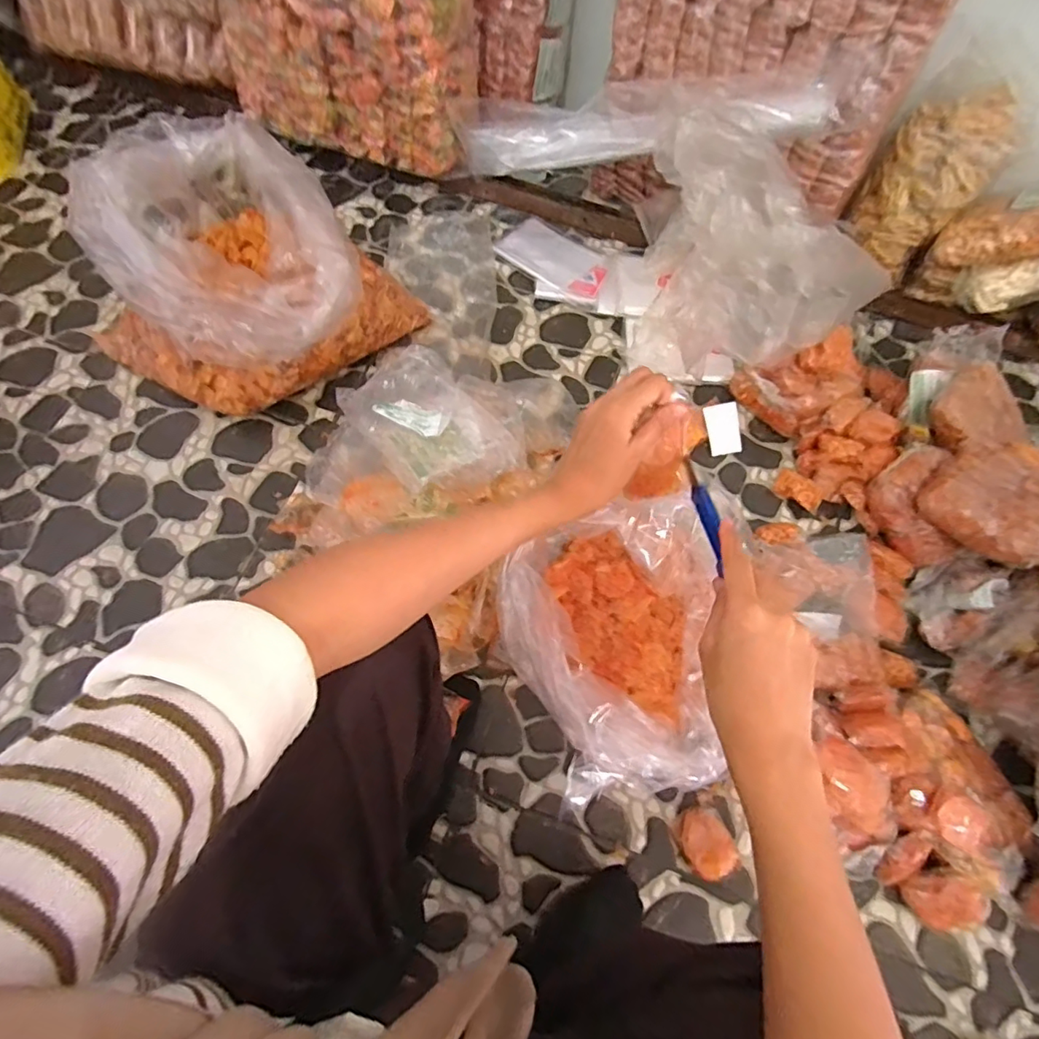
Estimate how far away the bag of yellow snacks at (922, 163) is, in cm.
90.6
